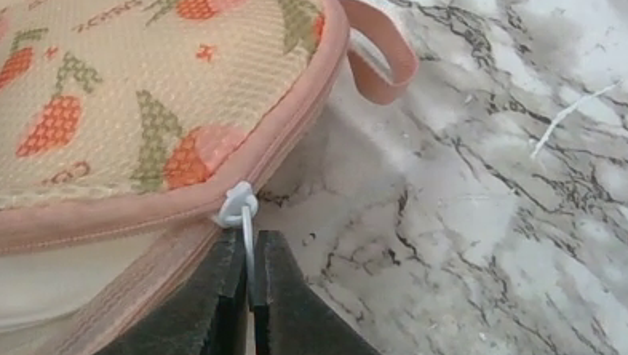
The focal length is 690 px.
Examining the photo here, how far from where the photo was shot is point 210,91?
161 millimetres

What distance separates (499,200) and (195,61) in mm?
124

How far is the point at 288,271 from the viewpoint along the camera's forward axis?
116 millimetres

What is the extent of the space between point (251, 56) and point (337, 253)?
10.2cm

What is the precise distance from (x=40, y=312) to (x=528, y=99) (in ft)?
0.609

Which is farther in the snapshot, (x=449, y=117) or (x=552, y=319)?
(x=449, y=117)

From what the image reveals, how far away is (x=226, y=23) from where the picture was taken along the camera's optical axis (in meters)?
0.176

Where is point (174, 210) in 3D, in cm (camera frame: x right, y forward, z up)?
(-2.9, 14.0, -0.7)

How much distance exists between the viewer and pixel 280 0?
18.1 cm

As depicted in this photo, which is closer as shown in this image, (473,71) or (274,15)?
(274,15)

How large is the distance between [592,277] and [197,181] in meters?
0.139

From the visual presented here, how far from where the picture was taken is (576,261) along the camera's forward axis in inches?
8.88

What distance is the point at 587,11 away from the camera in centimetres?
26.9

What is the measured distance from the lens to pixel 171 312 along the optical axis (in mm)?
96

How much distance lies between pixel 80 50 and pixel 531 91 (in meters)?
0.162

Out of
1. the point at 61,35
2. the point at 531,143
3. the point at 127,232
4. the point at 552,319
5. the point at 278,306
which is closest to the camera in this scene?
the point at 278,306

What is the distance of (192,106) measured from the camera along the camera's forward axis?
159 millimetres

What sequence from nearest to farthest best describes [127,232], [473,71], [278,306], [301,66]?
[278,306] < [127,232] < [301,66] < [473,71]

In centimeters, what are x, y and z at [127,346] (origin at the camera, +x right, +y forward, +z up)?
(-2.3, 8.5, -2.1)

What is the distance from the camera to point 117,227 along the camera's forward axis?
0.138m

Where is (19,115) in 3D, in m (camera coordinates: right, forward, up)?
(-0.075, 0.172, 0.016)

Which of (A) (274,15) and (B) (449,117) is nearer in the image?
(A) (274,15)

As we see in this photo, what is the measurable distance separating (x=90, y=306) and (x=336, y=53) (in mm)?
83
